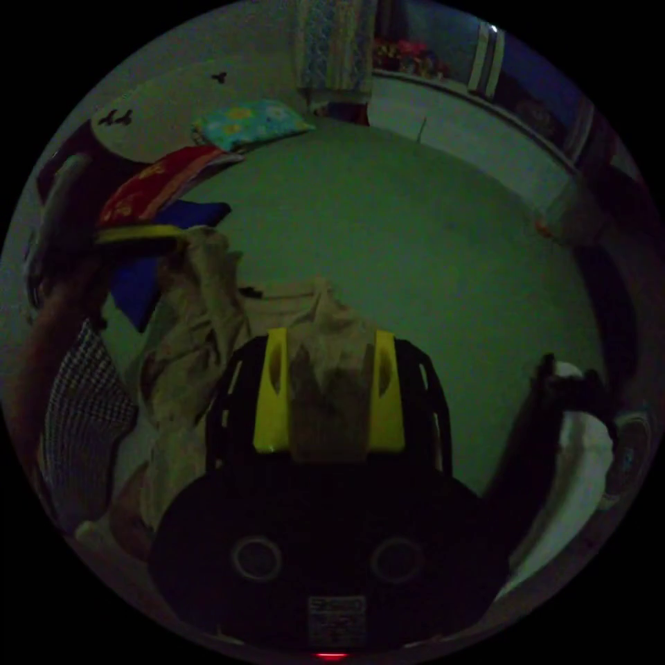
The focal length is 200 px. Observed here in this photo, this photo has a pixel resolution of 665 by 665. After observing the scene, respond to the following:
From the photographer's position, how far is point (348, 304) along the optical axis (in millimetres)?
271

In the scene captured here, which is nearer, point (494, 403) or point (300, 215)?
point (494, 403)

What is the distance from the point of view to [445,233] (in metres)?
0.35

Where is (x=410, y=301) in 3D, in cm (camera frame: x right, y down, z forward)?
(11.5, -5.5, 27.5)

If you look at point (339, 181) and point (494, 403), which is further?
point (339, 181)

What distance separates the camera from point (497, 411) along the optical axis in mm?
201

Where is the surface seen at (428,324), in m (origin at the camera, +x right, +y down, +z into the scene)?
(0.136, -0.020, 0.259)

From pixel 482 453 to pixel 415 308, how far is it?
0.731 ft

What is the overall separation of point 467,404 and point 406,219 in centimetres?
38.1

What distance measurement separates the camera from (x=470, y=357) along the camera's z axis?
0.774ft

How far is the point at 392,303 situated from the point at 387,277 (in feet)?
0.16

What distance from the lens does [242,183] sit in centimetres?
47.4

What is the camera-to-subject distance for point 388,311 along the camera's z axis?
0.881ft

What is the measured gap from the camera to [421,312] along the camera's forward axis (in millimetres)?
267

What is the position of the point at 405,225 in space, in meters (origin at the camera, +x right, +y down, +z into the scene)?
(0.154, -0.240, 0.359)

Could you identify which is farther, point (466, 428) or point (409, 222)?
point (409, 222)

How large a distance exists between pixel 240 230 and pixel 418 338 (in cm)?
39.6

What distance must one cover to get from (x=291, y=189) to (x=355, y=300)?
1.325 ft

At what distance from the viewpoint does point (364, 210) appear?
37.8 cm

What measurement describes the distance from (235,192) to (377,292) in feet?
1.75

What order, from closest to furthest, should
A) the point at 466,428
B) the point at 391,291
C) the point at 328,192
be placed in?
the point at 466,428
the point at 391,291
the point at 328,192

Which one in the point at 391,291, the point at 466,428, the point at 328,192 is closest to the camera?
the point at 466,428

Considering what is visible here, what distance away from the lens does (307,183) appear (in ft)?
1.46
